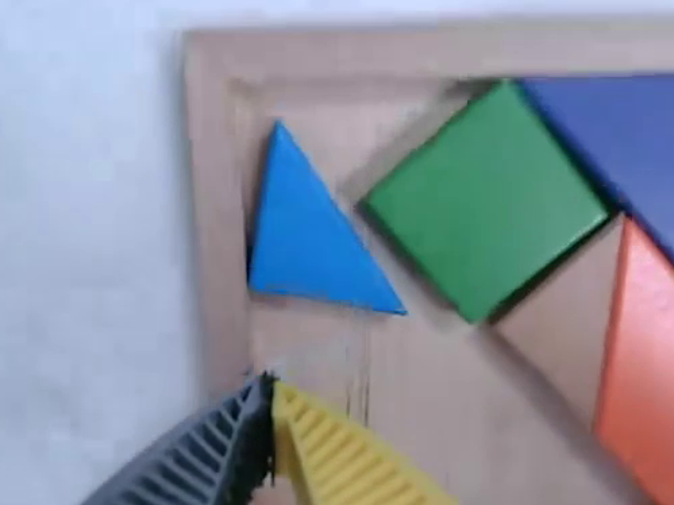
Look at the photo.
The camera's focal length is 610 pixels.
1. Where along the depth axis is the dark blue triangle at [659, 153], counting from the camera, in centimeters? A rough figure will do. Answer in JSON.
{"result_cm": 12}
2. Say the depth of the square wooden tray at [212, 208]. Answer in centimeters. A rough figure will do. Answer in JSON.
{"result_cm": 13}
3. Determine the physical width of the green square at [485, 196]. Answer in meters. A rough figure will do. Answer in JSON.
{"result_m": 0.04}
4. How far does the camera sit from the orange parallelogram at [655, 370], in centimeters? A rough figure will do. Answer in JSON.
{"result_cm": 13}
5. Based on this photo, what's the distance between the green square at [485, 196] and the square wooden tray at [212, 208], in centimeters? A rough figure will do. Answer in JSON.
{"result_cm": 6}
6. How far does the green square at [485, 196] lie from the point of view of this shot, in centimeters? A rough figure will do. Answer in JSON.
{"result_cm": 12}
